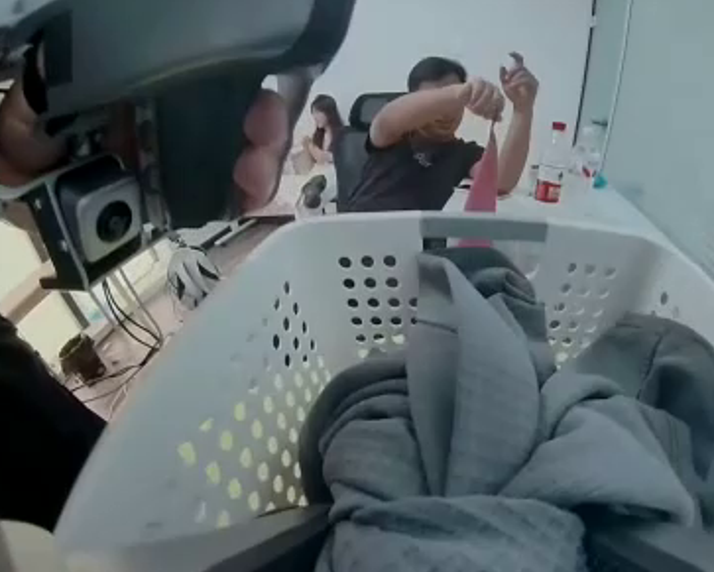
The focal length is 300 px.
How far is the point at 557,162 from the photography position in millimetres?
604

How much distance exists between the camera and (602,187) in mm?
880

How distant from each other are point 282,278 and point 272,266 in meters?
0.011

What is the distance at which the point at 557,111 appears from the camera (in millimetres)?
1731

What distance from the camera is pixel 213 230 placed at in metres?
3.863

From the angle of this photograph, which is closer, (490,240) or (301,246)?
(490,240)

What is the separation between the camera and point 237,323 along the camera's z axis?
149 millimetres

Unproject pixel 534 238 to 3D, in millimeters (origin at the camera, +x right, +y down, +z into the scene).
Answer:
(104, -33, 161)

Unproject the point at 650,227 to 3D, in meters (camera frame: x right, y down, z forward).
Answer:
(0.754, -0.213, 0.562)

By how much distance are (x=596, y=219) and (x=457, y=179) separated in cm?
46.6

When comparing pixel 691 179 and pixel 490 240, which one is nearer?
pixel 490 240

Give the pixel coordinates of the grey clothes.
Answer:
[500,415]

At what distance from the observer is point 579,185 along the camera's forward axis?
2.038ft

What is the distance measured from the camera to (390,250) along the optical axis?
0.624 ft

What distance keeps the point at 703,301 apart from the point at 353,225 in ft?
0.705

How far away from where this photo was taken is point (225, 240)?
12.594ft

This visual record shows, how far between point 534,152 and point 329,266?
240.9 cm
